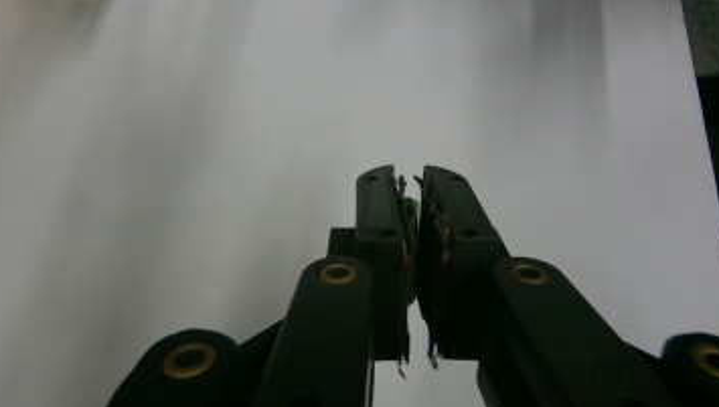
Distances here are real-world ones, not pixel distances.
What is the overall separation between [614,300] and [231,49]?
20.1cm

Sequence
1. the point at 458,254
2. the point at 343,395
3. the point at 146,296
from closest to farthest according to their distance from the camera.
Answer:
the point at 343,395 → the point at 458,254 → the point at 146,296

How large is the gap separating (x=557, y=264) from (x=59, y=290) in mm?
194

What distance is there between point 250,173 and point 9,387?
10.8cm

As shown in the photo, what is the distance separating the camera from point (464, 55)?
0.215 m

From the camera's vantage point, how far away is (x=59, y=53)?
19.0cm

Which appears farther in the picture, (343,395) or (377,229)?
(377,229)

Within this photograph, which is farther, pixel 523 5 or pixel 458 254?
pixel 523 5

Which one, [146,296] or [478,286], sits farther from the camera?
[146,296]

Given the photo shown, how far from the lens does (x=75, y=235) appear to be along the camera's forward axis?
16.7 cm

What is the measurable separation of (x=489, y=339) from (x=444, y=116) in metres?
0.141

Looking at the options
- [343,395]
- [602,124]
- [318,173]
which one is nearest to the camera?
[343,395]

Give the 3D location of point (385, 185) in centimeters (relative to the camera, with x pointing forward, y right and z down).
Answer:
(9.7, 0.6, -0.4)

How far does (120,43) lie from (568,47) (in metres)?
0.218

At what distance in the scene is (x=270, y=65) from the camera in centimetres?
20.0

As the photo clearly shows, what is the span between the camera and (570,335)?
0.193ft

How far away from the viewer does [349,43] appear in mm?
209

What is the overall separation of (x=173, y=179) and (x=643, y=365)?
16.9cm

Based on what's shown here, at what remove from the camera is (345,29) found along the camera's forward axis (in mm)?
212

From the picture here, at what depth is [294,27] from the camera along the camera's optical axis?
8.22 inches

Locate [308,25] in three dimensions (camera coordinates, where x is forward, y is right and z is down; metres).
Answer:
(0.210, -0.024, -0.086)

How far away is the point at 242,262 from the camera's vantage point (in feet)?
0.562

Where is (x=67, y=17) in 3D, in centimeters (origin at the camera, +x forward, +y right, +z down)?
(19.6, -13.1, -8.4)
